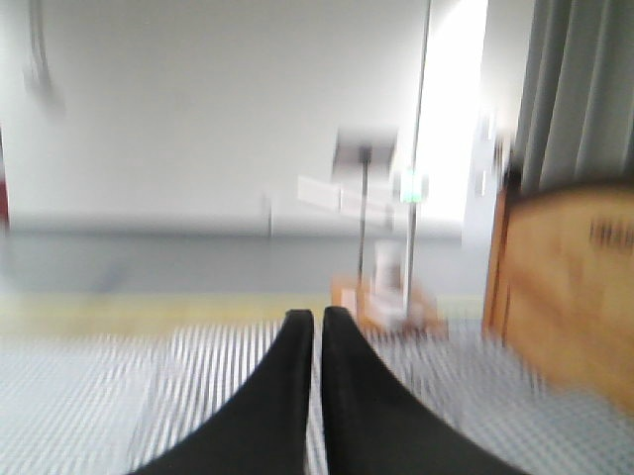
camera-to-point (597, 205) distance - 1.11 meters
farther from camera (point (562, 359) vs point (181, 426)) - Point (562, 359)
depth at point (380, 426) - 0.07 meters
